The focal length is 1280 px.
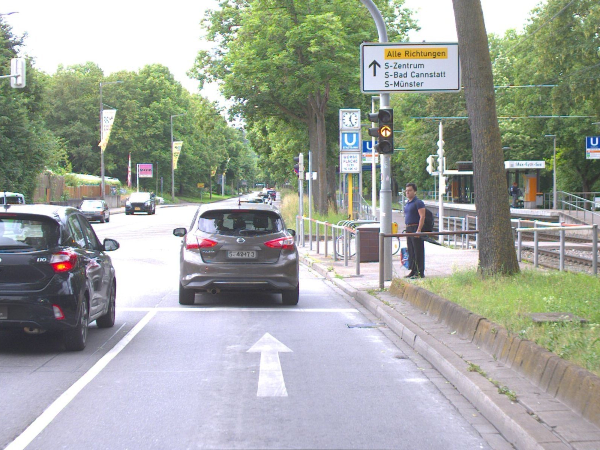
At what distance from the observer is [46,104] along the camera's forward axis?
74.4 meters

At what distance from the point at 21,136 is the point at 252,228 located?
5168 cm

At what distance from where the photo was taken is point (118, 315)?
598 inches

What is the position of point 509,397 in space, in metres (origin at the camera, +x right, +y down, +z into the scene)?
(1.50, 1.23, 9.21)

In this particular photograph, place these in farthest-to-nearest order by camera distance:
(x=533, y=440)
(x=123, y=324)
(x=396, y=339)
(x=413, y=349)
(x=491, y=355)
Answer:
(x=123, y=324), (x=396, y=339), (x=413, y=349), (x=491, y=355), (x=533, y=440)

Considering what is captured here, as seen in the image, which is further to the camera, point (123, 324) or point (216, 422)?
point (123, 324)

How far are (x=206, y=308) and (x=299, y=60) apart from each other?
31.2 metres

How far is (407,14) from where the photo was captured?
58157 millimetres

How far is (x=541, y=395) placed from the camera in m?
9.27

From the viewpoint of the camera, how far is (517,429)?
822 centimetres

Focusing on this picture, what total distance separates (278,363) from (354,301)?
26.0 ft

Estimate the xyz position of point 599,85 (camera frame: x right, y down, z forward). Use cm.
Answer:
(1414, -652, 6069)

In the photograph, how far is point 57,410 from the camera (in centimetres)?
936

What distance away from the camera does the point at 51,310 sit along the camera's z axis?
12535 millimetres

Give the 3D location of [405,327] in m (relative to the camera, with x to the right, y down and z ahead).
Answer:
(1.24, 1.20, 15.12)

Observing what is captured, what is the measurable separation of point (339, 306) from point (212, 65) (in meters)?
41.4

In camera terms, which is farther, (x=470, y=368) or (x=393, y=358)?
(x=393, y=358)

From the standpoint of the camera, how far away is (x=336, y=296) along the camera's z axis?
68.3ft

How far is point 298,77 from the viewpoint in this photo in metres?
48.9

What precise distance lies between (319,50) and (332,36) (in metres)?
0.72

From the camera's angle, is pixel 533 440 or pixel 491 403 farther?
pixel 491 403

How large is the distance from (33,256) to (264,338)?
122 inches

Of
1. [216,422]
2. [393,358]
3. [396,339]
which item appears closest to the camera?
[216,422]
